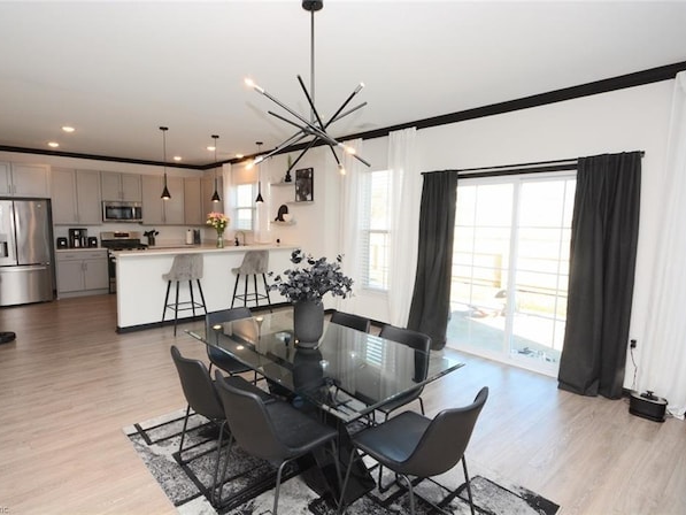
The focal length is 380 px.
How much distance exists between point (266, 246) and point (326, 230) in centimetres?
116

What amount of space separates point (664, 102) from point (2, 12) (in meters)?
4.74

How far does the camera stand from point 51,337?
15.3 ft

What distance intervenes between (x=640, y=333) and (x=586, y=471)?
1.54m

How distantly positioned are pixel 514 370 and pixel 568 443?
1.32 metres

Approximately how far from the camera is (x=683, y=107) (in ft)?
9.80

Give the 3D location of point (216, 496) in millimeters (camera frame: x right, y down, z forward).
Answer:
(-704, 1327, 2101)

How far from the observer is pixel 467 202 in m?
4.53

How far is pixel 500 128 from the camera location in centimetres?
407

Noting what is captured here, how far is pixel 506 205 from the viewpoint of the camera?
13.7 ft

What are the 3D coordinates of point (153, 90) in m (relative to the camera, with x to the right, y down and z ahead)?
(-1.85, -1.63, 3.68)

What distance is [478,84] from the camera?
3.47 metres

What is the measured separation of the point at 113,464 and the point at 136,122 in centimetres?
420

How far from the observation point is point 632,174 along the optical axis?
10.6ft

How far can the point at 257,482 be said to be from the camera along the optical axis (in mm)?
2236

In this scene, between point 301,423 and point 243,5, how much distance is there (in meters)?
2.43

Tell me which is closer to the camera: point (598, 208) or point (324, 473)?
point (324, 473)

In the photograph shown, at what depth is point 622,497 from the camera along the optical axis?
87.2 inches

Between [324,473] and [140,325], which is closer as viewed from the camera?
[324,473]

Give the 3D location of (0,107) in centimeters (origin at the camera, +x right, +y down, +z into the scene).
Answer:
(-391, -171, 426)

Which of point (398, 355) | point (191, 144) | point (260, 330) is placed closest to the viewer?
point (398, 355)

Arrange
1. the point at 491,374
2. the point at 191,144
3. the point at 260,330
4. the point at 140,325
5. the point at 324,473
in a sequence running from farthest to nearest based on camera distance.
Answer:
the point at 191,144
the point at 140,325
the point at 491,374
the point at 260,330
the point at 324,473

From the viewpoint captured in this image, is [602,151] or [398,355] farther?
[602,151]
